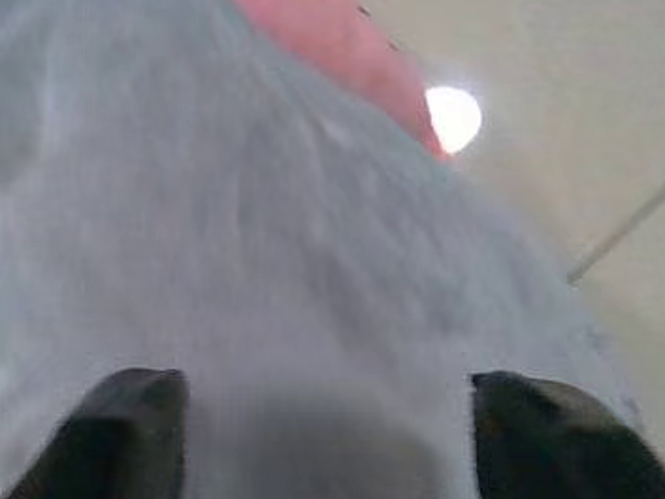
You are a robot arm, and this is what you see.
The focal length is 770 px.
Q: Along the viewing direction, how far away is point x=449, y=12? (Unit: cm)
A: 55.5
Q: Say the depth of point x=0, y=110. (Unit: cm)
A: 18.3
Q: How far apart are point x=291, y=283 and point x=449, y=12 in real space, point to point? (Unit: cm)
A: 45.0
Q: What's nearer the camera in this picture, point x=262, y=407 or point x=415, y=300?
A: point x=262, y=407
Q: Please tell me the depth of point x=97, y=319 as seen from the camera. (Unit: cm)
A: 13.8
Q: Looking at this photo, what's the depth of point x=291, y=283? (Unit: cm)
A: 14.7
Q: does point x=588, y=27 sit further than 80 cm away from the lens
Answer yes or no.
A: no
